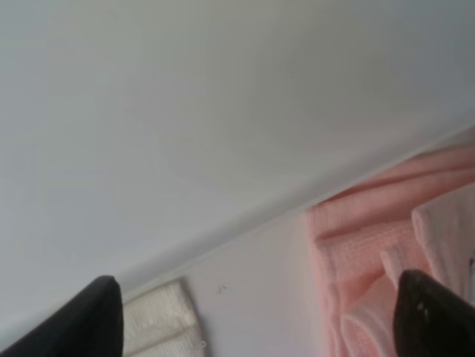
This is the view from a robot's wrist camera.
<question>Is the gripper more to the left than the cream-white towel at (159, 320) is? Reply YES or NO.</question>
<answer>NO.</answer>
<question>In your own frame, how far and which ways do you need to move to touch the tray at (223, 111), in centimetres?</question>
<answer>left 1.1, up 2.6 and forward 9.3</answer>
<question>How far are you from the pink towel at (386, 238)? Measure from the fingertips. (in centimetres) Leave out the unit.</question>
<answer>12.0</answer>
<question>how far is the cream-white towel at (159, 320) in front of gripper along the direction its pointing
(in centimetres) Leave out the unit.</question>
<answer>6.6</answer>
